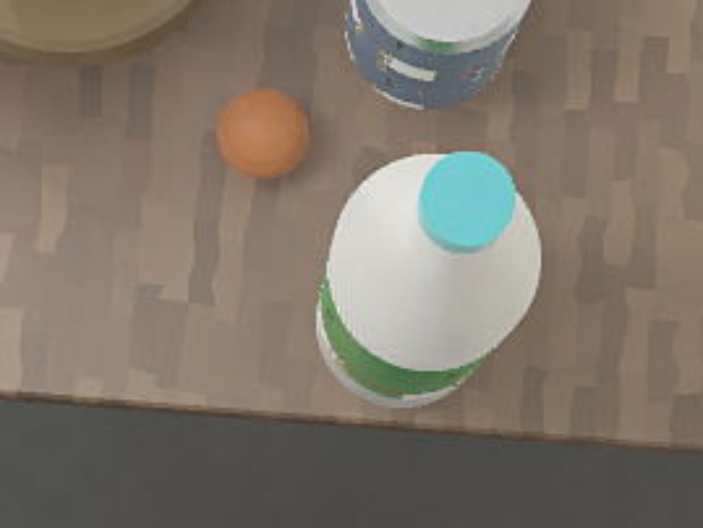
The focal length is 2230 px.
depth reading for the ball near 262,134 = 0.962 m
measured depth of the point at 113,367 = 0.983 m
point-to-point distance the point at 150,32–the point at 58,24 = 0.039 m
the point at 150,32 camera depth = 0.977 m
the point at 124,24 z distance from camera = 0.971 m
distance the point at 233,147 to the point at 327,484 = 0.915 m
